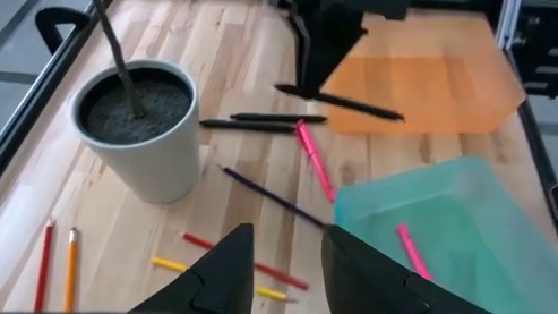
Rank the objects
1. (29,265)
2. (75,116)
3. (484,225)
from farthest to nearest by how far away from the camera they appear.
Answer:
1. (484,225)
2. (29,265)
3. (75,116)

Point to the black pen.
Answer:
(341, 103)

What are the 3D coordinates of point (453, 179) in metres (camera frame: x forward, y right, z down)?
(0.461, 0.214, 0.029)

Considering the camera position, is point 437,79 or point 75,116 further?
point 437,79

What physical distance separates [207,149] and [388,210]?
0.848 feet

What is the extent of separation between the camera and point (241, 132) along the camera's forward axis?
54.1cm

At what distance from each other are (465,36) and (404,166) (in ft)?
0.907

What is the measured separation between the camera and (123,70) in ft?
1.161

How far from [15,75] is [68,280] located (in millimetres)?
2036

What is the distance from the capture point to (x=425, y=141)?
537 millimetres

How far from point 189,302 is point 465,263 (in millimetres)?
447

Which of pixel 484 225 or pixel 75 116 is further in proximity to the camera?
pixel 484 225

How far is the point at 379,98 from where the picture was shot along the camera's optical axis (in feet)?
1.928

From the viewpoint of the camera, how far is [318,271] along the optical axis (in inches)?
16.47

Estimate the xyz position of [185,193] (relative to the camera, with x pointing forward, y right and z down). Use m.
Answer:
(0.471, -0.123, 0.047)

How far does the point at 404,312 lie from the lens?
2.37 inches

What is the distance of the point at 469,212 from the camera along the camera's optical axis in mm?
468

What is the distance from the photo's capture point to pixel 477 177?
1.456ft
